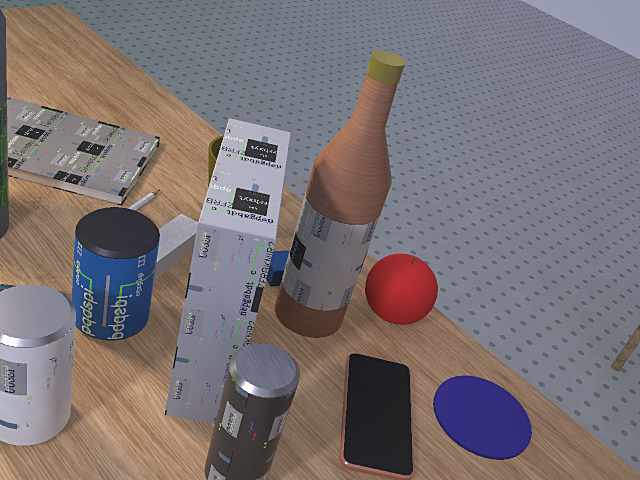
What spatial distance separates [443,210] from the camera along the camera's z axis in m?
2.640

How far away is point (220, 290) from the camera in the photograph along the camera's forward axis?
0.552m

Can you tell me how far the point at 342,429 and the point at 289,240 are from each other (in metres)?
0.288

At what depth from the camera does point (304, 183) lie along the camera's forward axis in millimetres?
2559

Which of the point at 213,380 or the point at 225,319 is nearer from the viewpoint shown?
the point at 225,319

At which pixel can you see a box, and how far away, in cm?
(228, 265), 53.8 cm

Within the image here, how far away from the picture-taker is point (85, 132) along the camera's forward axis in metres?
0.945

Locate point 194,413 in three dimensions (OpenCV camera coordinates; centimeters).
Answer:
(-11.0, 15.3, 63.7)

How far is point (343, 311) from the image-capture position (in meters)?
0.761

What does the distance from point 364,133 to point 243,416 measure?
0.269 metres

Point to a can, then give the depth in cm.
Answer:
(114, 272), 63.8 cm

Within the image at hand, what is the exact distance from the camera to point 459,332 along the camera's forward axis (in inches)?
32.58

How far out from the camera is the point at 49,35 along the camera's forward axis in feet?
3.852

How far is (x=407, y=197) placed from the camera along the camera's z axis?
8.702 feet

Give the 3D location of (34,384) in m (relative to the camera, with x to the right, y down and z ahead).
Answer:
(-0.213, 0.108, 0.539)

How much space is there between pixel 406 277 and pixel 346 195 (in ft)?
0.502

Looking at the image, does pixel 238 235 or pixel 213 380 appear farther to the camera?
pixel 213 380

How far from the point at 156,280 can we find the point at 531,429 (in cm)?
41.7
